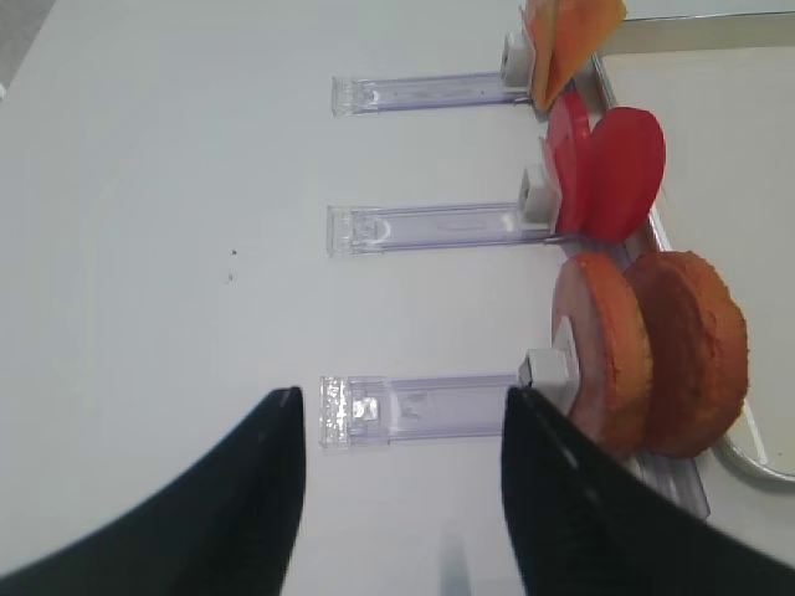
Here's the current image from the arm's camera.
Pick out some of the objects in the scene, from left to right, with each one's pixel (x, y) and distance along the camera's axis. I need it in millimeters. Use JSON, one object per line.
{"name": "clear plastic rail", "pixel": [349, 96], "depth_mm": 487}
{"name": "clear plastic rail", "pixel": [349, 230], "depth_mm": 404}
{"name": "red oval toy food", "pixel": [568, 135], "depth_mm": 349}
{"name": "brown round toy food", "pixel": [613, 348], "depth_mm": 240}
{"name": "red oval toy food", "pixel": [627, 145], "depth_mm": 337}
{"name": "brown round toy food", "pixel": [697, 333], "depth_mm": 244}
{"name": "beige tray", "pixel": [721, 90], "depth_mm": 467}

